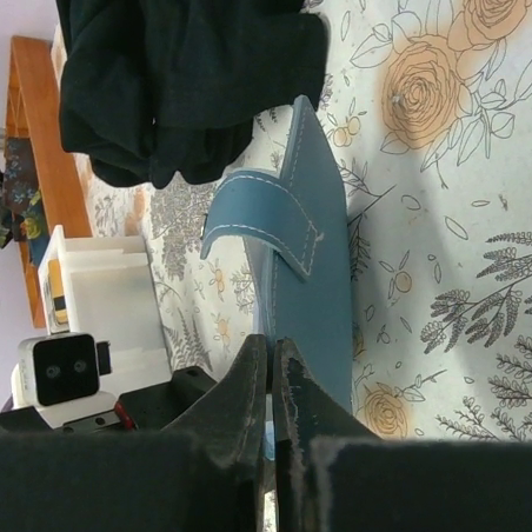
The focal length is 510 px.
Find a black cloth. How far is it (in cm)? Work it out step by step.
Pixel: (181, 65)
Edges: (60, 94), (319, 94)
Apparent size = 319 - 60 = 259 px
True size ~ 13.7 cm
Distance from the camera = focal length * true size / apparent size = 510 * 13.7 / 259 = 27.0 cm
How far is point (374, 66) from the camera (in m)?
0.220
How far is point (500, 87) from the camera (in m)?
0.174
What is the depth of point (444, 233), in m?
0.199
